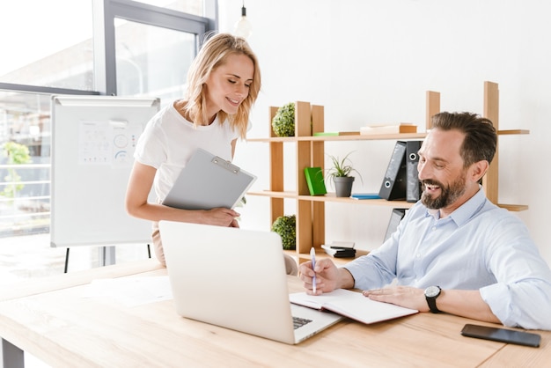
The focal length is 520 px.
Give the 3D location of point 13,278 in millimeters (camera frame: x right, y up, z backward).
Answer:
(-1680, -607, -3346)

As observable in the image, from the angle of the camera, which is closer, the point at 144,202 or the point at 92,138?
the point at 144,202

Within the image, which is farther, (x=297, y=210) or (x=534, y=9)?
(x=297, y=210)

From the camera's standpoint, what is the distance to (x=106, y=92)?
11.6 feet

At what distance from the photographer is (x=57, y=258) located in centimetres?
353

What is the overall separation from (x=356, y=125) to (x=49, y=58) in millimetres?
2034

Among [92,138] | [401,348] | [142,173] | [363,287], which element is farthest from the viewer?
[92,138]

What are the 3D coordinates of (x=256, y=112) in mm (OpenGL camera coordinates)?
(-140, 532, -3867)

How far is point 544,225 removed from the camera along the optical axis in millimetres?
2564

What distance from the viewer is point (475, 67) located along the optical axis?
274cm

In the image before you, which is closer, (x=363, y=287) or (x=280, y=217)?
(x=363, y=287)

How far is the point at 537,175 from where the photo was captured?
2.56 meters

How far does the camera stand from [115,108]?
3152mm

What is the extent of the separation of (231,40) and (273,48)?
5.93 feet

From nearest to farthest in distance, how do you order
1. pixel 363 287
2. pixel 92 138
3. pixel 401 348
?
pixel 401 348 < pixel 363 287 < pixel 92 138

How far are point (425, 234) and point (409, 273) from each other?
14 centimetres

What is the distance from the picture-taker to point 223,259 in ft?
3.79

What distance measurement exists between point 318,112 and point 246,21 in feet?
2.27

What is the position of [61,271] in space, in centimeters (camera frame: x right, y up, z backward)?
(-145, -59, -352)

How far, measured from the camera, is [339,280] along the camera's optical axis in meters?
1.49

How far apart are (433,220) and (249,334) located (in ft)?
2.50

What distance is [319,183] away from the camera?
10.4 ft

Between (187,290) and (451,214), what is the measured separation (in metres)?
0.81
